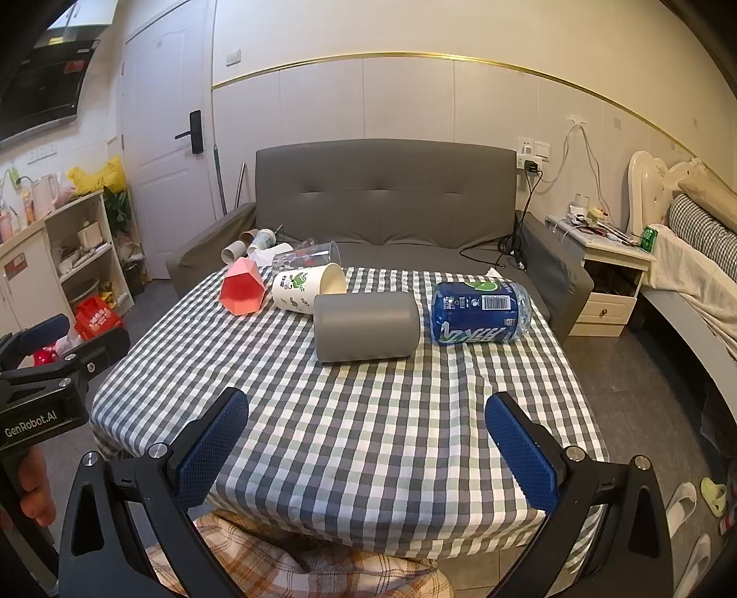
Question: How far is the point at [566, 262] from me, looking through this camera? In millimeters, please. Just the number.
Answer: 709

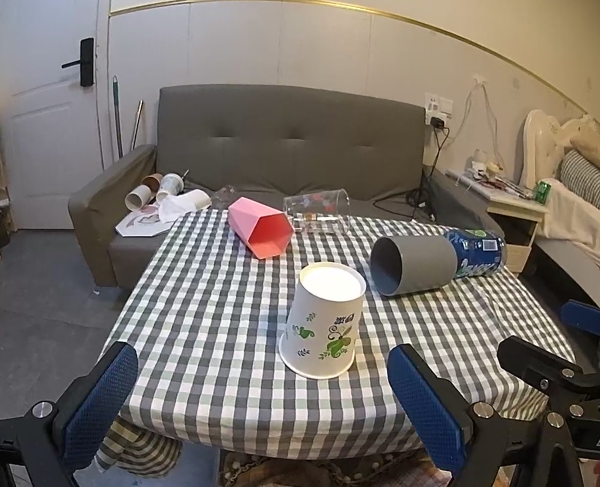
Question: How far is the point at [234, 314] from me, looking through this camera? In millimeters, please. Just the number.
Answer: 304

